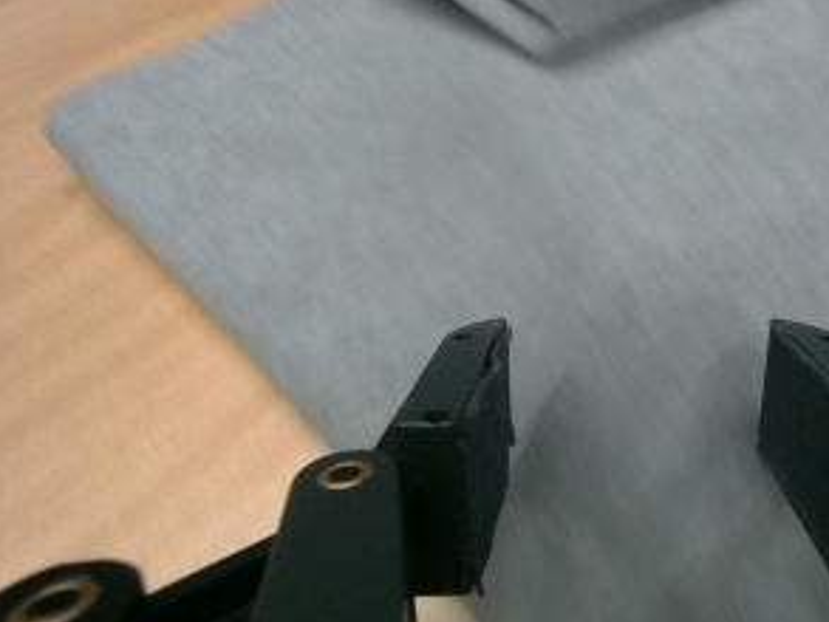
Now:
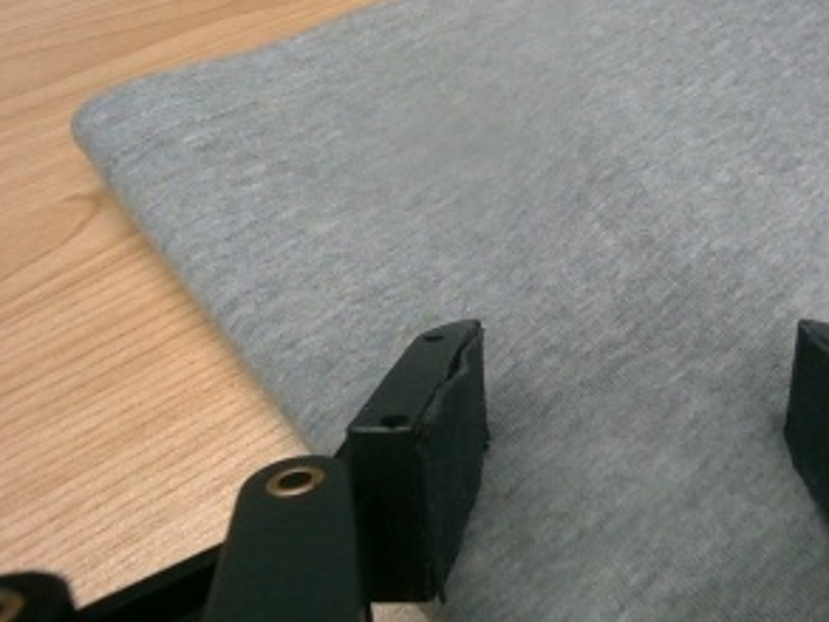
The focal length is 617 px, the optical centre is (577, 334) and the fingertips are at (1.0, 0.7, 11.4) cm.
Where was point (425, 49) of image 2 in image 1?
[344, 43]
